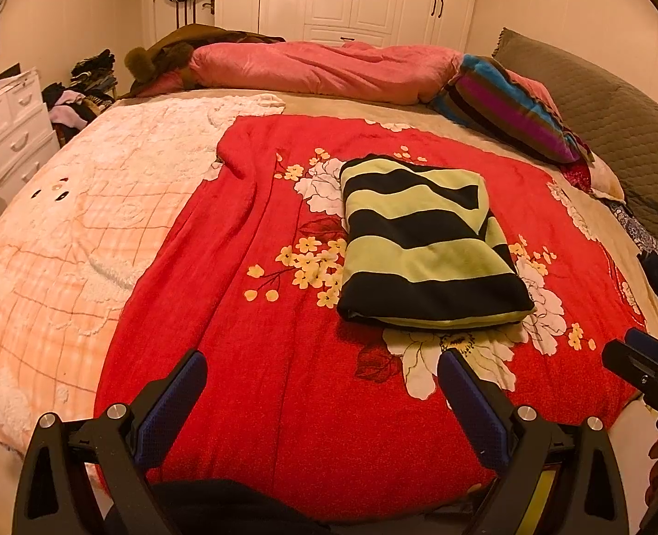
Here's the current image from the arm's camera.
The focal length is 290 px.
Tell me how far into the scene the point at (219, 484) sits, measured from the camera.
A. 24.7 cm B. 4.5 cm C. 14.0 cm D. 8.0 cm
C
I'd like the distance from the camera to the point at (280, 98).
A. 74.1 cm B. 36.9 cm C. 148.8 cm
A
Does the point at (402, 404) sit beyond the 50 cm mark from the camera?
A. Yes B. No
B
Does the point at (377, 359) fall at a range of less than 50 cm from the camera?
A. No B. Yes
B
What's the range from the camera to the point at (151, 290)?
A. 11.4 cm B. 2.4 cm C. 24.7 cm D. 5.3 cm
C
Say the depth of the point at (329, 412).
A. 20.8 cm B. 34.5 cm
A
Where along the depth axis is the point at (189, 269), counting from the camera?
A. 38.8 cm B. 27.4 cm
B
